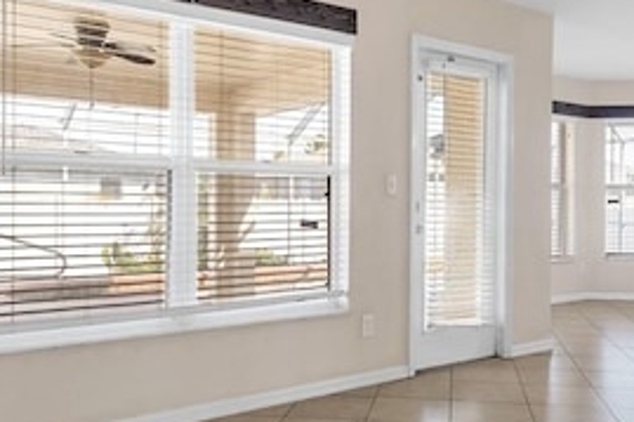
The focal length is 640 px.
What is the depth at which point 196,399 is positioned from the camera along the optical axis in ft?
11.0

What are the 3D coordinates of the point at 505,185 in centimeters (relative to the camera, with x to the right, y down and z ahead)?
(136, -19, 453)

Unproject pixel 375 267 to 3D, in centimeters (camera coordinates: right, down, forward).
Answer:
(37, 35, 394)

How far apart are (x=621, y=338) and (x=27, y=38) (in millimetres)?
4841

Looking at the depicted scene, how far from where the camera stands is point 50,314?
3016mm

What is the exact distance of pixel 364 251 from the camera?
3.88 meters

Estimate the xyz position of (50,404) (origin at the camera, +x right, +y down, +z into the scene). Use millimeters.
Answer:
(-1169, 857, 2972)

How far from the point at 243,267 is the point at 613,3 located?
11.0ft

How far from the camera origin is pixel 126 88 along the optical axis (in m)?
3.17

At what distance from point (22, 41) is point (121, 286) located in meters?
1.19

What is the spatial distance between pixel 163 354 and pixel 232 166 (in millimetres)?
1015

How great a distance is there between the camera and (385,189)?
155 inches

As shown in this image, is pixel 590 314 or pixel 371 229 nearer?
pixel 371 229

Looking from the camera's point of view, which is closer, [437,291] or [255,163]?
[255,163]

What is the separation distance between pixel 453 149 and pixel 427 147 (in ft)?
0.88

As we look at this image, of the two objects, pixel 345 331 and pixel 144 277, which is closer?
pixel 144 277

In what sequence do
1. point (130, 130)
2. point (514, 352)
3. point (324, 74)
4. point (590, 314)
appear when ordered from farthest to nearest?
point (590, 314) > point (514, 352) > point (324, 74) > point (130, 130)

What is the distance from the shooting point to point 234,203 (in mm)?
3506

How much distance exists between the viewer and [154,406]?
322cm

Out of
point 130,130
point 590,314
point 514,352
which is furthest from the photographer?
point 590,314

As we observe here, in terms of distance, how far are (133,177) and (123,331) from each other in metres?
0.73

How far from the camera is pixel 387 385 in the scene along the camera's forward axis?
3949mm

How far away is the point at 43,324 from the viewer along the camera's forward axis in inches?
118
